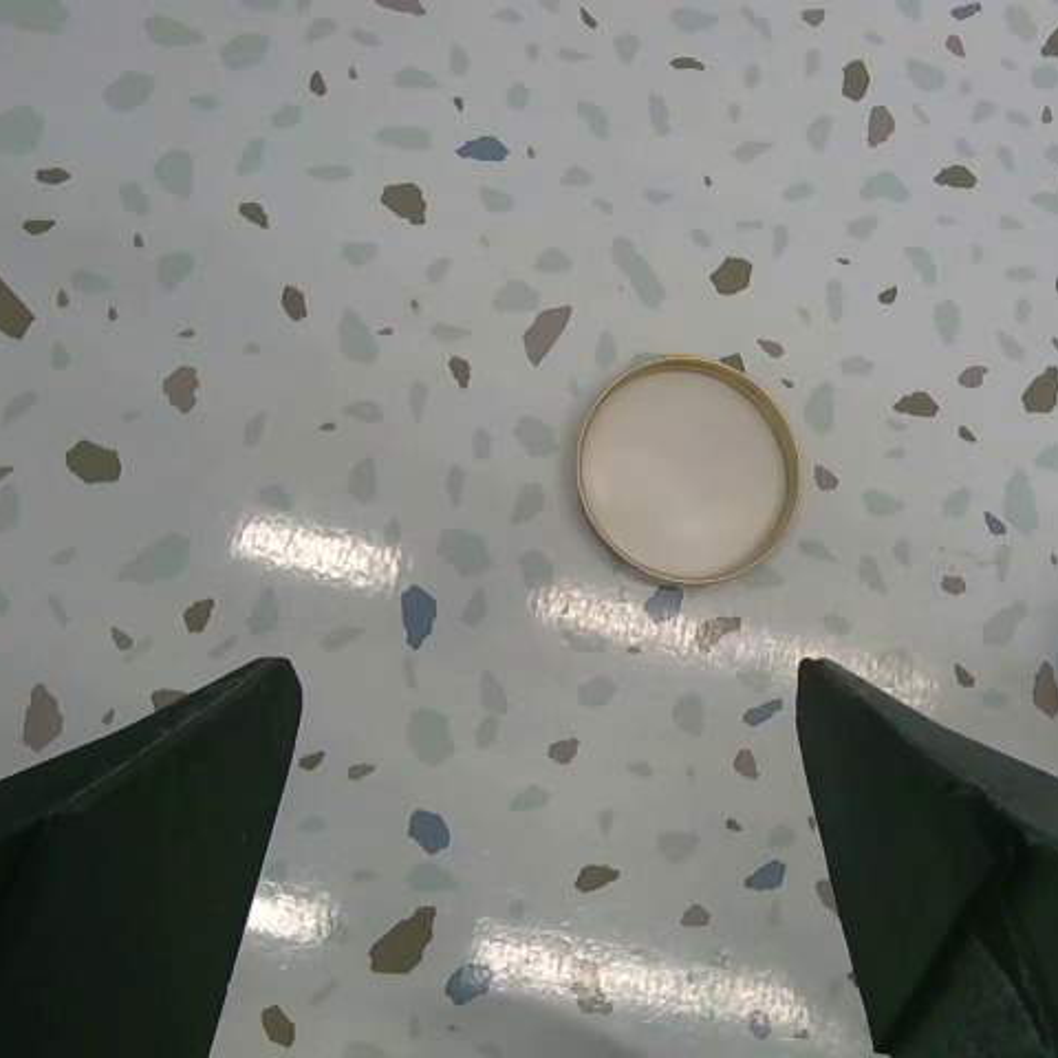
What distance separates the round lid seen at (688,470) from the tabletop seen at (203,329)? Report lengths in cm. 18 centimeters
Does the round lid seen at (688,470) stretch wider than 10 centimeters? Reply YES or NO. NO
